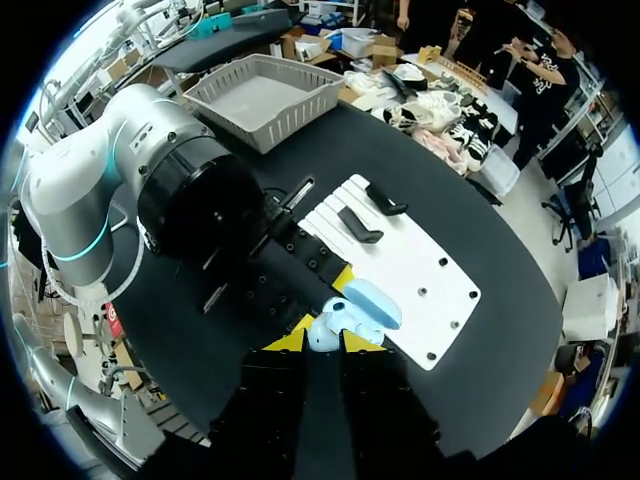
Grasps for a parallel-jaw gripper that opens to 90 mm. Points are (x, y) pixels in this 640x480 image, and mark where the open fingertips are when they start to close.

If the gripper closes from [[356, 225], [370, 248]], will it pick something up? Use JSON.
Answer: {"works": false, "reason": "finger_hits_object"}

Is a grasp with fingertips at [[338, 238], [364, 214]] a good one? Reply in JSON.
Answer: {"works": true}

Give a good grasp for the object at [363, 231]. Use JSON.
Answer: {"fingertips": [[346, 240], [366, 221]]}

